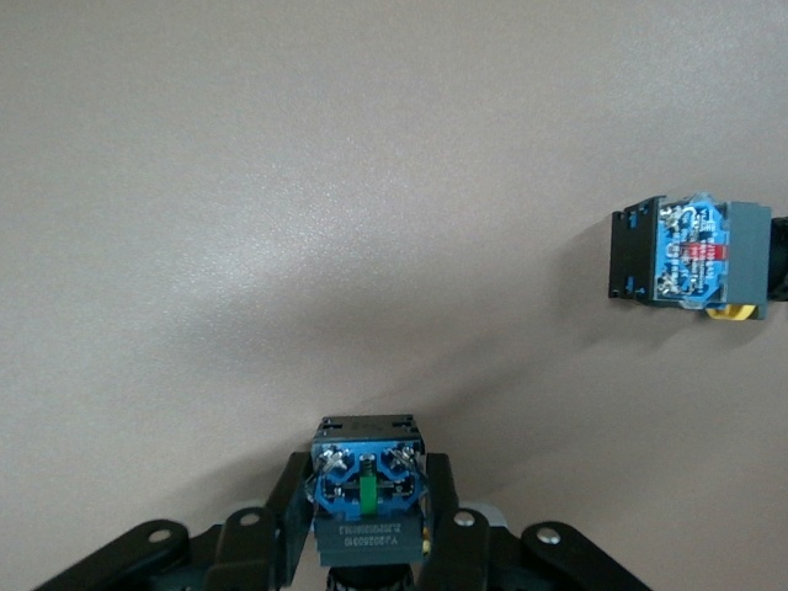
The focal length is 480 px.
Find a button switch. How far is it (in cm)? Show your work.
Position in the image: (368, 494)
Endpoints: (363, 416), (370, 563)
Size in the image = √((370 - 363)² + (563 - 416)²) = 147 px
True size ≈ 4.4 cm
Depth = focal length · true size / size in the image = 480 · 4.4 / 147 = 14.4 cm
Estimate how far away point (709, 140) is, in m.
0.18
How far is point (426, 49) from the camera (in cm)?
16.6
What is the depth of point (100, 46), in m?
0.16
